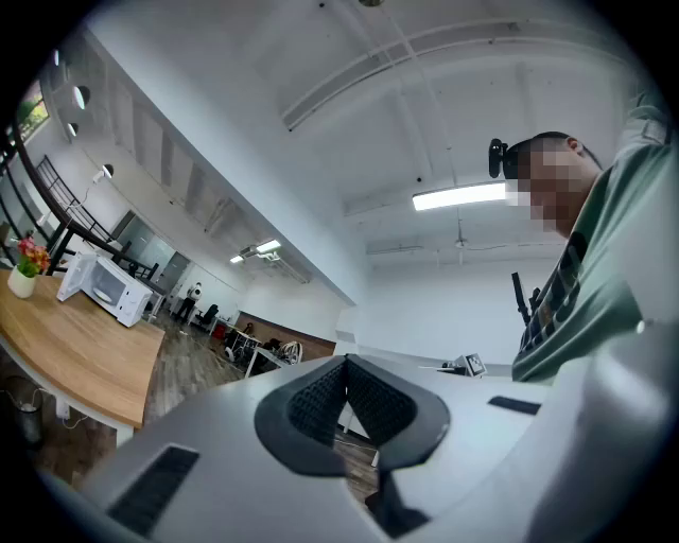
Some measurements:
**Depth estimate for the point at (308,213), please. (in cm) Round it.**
Approximately 202 centimetres.

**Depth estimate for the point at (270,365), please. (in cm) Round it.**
Approximately 359 centimetres.

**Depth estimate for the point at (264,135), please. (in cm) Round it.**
Approximately 144 centimetres.

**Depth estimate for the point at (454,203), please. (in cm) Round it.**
Approximately 141 centimetres.

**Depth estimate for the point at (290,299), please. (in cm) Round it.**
Approximately 445 centimetres.

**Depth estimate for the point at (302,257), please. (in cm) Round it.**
Approximately 200 centimetres.

